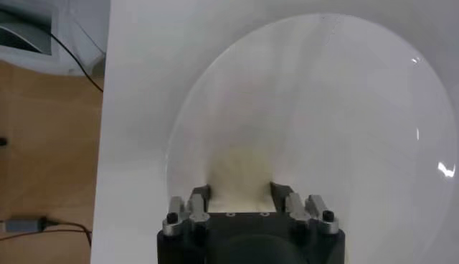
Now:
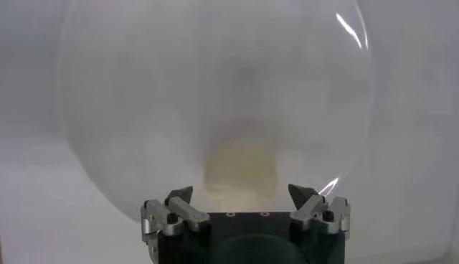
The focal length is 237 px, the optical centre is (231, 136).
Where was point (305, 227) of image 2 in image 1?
on the gripper
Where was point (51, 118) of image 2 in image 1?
[152, 180]
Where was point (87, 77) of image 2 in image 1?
[191, 151]
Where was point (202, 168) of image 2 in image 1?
hidden
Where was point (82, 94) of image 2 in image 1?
[185, 165]
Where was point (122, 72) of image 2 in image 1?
[220, 147]
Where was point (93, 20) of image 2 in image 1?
[205, 103]
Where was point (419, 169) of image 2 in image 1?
out of view
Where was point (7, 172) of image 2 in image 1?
[109, 223]
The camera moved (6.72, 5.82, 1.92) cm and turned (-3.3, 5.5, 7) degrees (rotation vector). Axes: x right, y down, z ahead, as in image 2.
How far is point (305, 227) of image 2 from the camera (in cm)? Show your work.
Same point in image 1: it moves with the camera, so can't triangulate
Depth by eye ≈ 14.8 cm
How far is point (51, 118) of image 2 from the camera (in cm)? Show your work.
Same point in image 1: (152, 180)
Lens distortion: small
Corrected for the turn = (152, 180) rotated by (3.3, -5.5, -7) degrees = (132, 178)
Shift in x = 132 - 51 = 81 px
Pixels from centre = 132 - 231 = -99 px
Depth = (focal length · move right - pixels from centre · move ahead) / shift = (237 · 6.72 - (-99) · 1.92) / 81 = (1592.64 - (-190.08)) / 81 = 1782.72 / 81 = 22.0 cm
